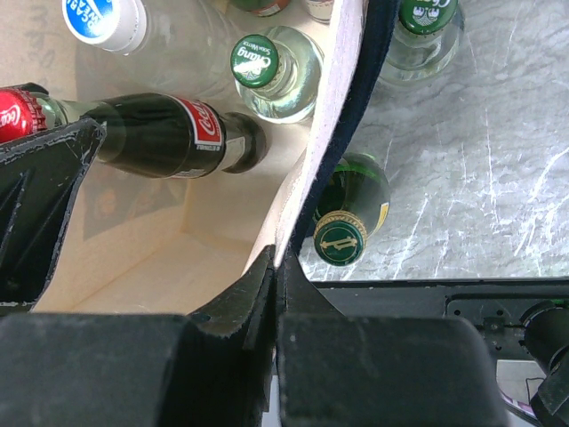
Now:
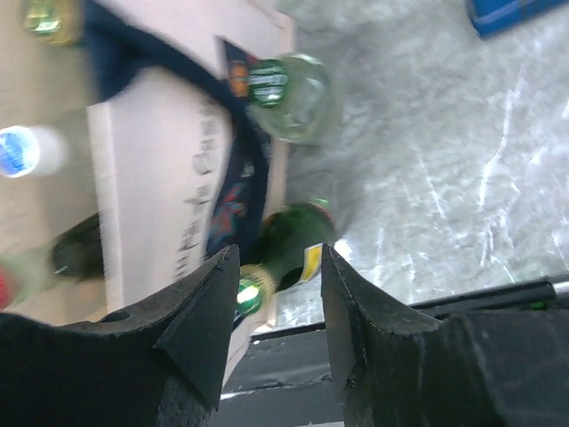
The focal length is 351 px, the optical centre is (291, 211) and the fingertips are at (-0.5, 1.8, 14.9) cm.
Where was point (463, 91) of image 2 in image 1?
[555, 73]
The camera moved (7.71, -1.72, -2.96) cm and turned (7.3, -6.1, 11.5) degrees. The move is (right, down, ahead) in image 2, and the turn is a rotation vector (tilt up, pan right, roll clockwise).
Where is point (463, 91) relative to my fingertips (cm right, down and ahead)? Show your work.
Same point in image 1: (555, 73)
Lens distortion: small
With the camera's turn undone = (555, 73) rotated by (-7.3, 6.1, -11.5) degrees = (571, 59)
Disparity in x = 571 - 463 = 108 px
Pixels from centre = 571 - 291 = 280 px
Depth = (focal length * move right - pixels from centre * move ahead) / disparity = (351 * 7.71 - 280 * (-2.96)) / 108 = (2706.21 - (-828.8)) / 108 = 3535.01 / 108 = 32.7 cm
Right of the camera: about 16.3 cm
Down from the camera: about -11.4 cm
From the fingertips = (right, down, depth) - fingertips = (16.3, -11.4, 32.7) - (-0.5, 1.8, 14.9) = (16.8, -13.2, 17.8) cm
Would closing now pinch that exact spot? no
